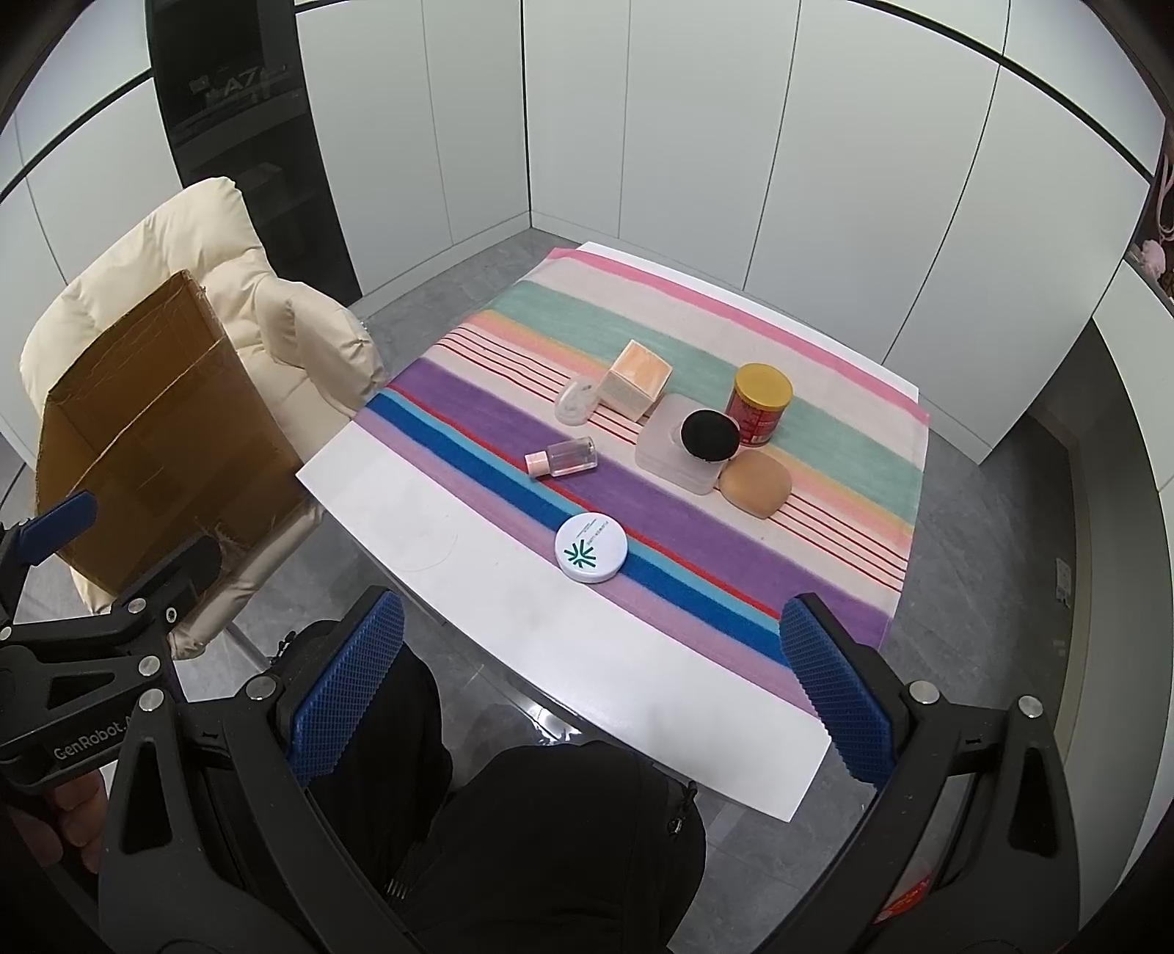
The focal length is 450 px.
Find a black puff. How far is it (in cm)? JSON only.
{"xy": [709, 437], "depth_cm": 38.4}
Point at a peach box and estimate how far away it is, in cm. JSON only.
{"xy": [635, 380], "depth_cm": 40.4}
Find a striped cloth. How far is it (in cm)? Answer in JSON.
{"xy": [830, 434], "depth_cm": 43.6}
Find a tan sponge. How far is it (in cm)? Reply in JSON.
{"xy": [756, 483], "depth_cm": 38.0}
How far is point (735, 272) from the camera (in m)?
1.202
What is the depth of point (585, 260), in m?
0.618
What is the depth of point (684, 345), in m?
0.509
